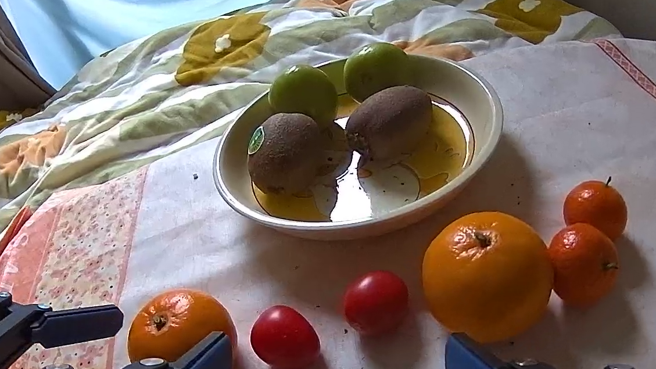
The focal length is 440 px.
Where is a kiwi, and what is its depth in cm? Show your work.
Pixel: (288, 146)
Edges: (248, 151), (324, 155)
Size in pixels = √((324 − 248)² + (155 − 151)²) = 76 px
True size ≈ 5.0 cm
Depth = focal length × true size ÷ size in pixels = 440 × 5.0 ÷ 76 = 28.9 cm
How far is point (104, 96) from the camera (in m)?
1.001
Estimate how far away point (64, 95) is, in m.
1.178
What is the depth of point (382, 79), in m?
0.307
